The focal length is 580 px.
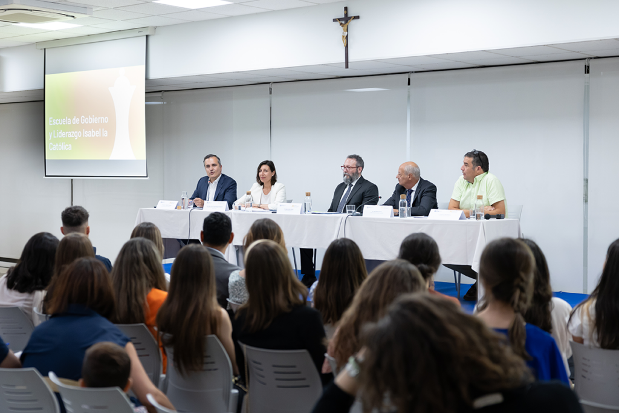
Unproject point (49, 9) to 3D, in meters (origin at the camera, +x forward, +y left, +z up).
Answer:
(5.95, 2.65, 2.00)

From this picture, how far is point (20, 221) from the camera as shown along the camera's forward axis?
10102mm

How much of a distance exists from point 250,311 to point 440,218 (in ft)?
9.59

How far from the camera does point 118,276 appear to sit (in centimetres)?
251

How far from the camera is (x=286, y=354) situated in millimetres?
2012

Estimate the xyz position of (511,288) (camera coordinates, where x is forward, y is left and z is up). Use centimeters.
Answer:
(170, -59, -24)

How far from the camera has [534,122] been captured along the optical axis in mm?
5973

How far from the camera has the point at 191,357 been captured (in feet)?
6.98

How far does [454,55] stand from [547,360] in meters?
4.56

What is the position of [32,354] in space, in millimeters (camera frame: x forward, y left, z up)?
(1934, 916, -488)

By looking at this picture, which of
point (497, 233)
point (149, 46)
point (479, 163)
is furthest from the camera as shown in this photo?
point (149, 46)

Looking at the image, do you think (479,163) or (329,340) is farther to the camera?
(479,163)

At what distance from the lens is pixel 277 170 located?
7.70m

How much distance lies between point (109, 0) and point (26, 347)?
16.3 ft

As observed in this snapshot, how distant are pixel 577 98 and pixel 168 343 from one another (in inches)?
198

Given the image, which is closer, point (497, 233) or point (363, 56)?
point (497, 233)

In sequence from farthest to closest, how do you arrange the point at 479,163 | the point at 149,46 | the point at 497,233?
the point at 149,46 → the point at 479,163 → the point at 497,233

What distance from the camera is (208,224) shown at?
3375 millimetres

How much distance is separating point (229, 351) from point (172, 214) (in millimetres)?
3904

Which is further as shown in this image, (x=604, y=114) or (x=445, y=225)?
(x=604, y=114)

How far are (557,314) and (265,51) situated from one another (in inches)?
197

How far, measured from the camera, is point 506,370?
35.6 inches

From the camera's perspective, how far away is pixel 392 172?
6.83 meters
